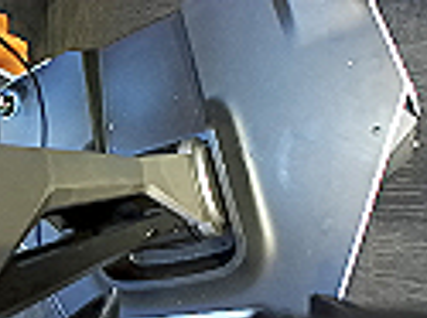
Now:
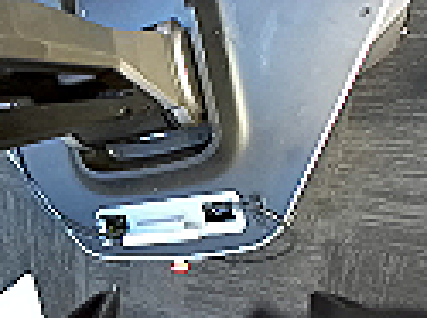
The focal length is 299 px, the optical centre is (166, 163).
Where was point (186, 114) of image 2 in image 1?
[209, 227]
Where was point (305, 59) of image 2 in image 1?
[324, 172]
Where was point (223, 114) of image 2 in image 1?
[247, 225]
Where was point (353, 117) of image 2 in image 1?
[380, 219]
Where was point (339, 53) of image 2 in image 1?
[357, 166]
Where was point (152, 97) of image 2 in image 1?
[177, 215]
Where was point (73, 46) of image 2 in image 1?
[110, 181]
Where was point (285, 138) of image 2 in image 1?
[313, 250]
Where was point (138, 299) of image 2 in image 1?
out of view
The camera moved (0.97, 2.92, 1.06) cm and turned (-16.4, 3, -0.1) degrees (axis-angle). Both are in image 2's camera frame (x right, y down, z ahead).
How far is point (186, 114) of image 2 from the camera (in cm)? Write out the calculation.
In image 1: (209, 227)
Lens distortion: small
Without the rotation = (209, 227) rotated by (16.4, -3, 0.1) degrees = (192, 140)
Parallax in y = 140 − 114 = 26 px
Pixels from centre = 140 − 163 = -23 px
Depth = (focal length × move down − pixels from centre × move ahead) ÷ parallax = (299 × 2.92 − (-23) × 1.06) ÷ 26 = (873.08 − (-24.38)) ÷ 26 = 897.46 ÷ 26 = 34.5 cm
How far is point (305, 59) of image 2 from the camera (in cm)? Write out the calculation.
In image 1: (324, 172)
Lens distortion: small
Without the rotation = (324, 172) rotated by (16.4, -3, 0.1) degrees = (309, 86)
Parallax in y = 86 − 59 = 27 px
Pixels from centre = 86 − 163 = -77 px
Depth = (focal length × move down − pixels from centre × move ahead) ÷ parallax = (299 × 2.92 − (-77) × 1.06) ÷ 27 = (873.08 − (-81.62)) ÷ 27 = 954.7 ÷ 27 = 35.4 cm
